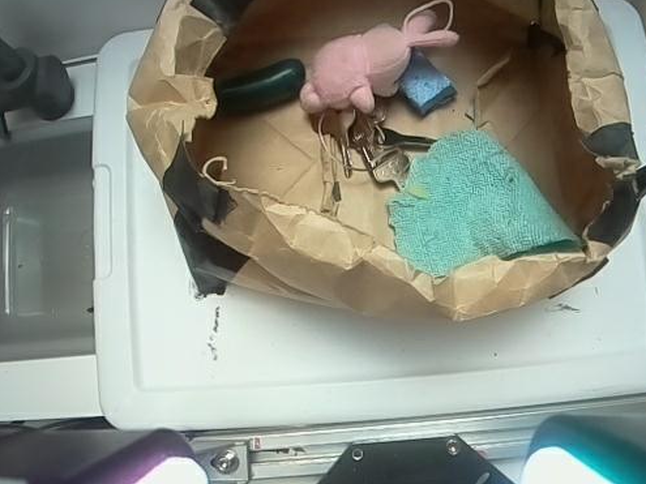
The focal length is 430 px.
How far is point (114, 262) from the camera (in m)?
0.296
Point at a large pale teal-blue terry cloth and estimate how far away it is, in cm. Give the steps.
Pixel: (478, 200)
Opposite edges: (389, 217), (536, 186)
Size in pixels = √((536 − 389)² + (217 − 186)²) = 150 px
True size ≈ 9.5 cm
Depth = focal length × true size / size in pixels = 430 × 9.5 / 150 = 27.2 cm
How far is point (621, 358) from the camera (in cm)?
28.4
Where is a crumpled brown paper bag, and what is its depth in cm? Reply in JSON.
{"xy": [334, 251], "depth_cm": 19.2}
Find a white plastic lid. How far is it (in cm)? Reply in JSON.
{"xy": [349, 362], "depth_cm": 28.9}
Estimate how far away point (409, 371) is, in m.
0.288
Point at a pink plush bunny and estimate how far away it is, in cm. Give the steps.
Pixel: (367, 64)
Opposite edges: (307, 111), (431, 10)
Size in pixels = √((431 − 307)² + (111 − 10)²) = 160 px
True size ≈ 10.4 cm
Depth = focal length × true size / size in pixels = 430 × 10.4 / 160 = 27.9 cm
